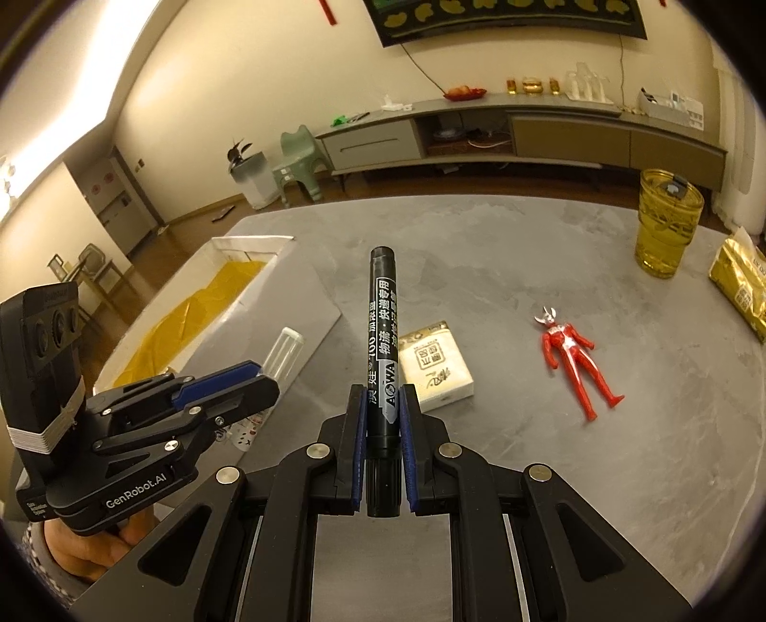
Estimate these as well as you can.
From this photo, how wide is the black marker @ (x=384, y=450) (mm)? The black marker @ (x=384, y=450): about 12mm.
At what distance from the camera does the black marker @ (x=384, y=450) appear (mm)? Approximately 105mm.
